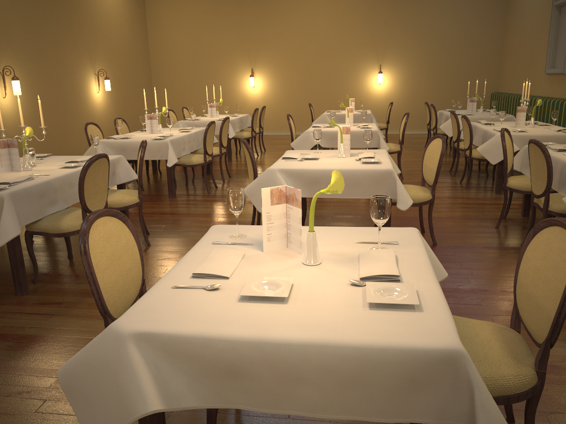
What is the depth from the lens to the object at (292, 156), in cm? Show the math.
Edge pixels: (281, 156), (299, 156)
Real size across the view ≈ 16.5 cm
Size in pixels = 299 - 281 = 18 px
Focal length ≈ 490 px
Distance from the camera = focal length × real size / size in pixels = 490 × 16.5 / 18 = 449.2 cm
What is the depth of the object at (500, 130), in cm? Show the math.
Edge pixels: (493, 130), (509, 130)
Real size across the view ≈ 20.4 cm
Size in pixels = 509 - 493 = 16 px
Distance from the camera = focal length × real size / size in pixels = 490 × 20.4 / 16 = 624.8 cm
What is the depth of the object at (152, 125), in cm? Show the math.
Edge pixels: (151, 113), (152, 133)
Real size across the view ≈ 28.6 cm
Size in pixels = √((152 - 151)² + (133 - 113)²) = 20 px
Distance from the camera = focal length × real size / size in pixels = 490 × 28.6 / 20 = 700.7 cm
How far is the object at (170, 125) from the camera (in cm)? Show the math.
Edge pixels: (169, 117), (171, 135)
Real size across the view ≈ 24.0 cm
Size in pixels = √((171 - 169)² + (135 - 117)²) = 18 px
Distance from the camera = focal length × real size / size in pixels = 490 × 24.0 / 18 = 653.3 cm
